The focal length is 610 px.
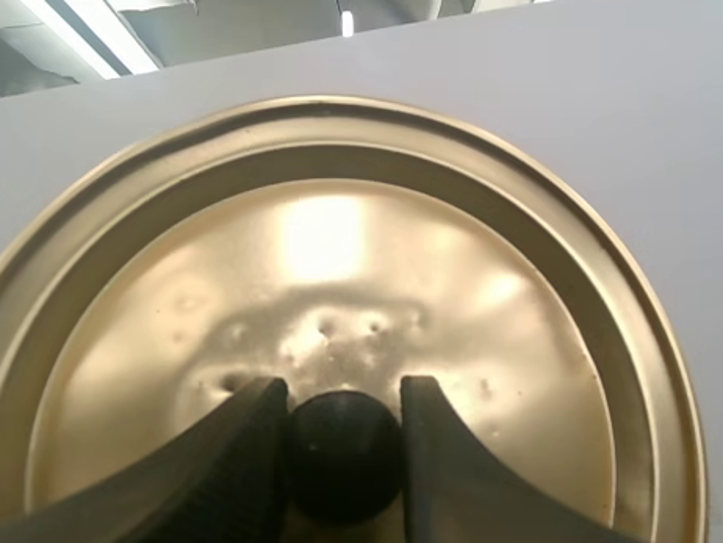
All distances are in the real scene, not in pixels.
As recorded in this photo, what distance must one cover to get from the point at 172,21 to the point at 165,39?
0.326 ft

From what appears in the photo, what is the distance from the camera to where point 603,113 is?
0.421 m

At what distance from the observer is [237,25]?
9.406ft

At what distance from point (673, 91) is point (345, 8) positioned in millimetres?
2672

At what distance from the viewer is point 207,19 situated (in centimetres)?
287.2

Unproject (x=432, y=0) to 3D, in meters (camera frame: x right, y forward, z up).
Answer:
(0.333, 2.788, 1.270)

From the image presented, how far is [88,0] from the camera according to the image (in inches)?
90.16

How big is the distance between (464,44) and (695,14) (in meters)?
0.185

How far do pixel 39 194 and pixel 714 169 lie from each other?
464mm

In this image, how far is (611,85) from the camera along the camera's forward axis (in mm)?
429

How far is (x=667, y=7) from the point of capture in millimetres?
454

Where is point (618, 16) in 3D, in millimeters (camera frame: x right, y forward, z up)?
(201, 454, 200)

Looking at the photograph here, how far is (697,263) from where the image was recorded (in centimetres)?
38.2

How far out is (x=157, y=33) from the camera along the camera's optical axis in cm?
286.5

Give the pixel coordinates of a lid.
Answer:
(370,238)
